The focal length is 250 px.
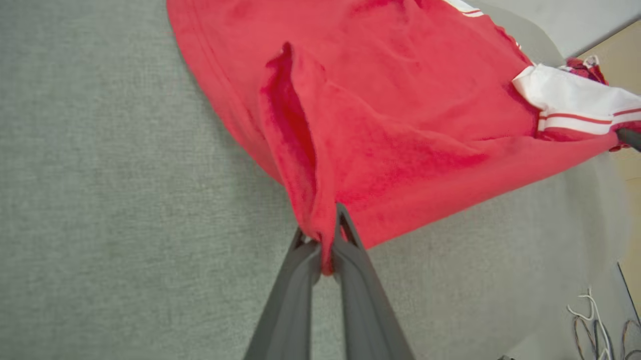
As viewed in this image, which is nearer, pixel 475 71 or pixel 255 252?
pixel 255 252

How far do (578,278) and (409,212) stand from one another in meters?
0.25

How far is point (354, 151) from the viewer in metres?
0.15

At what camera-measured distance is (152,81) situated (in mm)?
137

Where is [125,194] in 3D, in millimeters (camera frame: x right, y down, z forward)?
(-96, 7, 118)

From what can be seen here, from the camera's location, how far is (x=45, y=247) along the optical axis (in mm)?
103

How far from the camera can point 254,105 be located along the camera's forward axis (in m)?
0.14

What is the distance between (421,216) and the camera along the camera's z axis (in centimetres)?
16.2

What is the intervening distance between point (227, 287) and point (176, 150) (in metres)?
0.08

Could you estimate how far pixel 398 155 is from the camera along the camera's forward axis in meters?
0.16

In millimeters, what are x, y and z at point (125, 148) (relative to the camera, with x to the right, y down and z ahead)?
(-100, -16, 123)

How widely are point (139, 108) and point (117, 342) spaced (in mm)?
114

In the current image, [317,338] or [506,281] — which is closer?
[317,338]

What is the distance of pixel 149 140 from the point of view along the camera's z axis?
12.8 cm

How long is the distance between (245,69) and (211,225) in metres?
0.09

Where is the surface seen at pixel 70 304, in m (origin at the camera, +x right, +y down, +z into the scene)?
(-0.109, 0.055, 0.102)

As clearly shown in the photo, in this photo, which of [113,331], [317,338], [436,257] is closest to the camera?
[113,331]

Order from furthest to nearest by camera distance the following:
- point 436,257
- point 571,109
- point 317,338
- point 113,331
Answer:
1. point 571,109
2. point 436,257
3. point 317,338
4. point 113,331

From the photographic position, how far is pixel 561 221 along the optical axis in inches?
10.14

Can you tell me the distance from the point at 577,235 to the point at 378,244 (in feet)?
0.87

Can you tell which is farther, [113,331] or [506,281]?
[506,281]

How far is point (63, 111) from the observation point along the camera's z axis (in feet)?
0.38

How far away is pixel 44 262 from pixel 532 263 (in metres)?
0.35
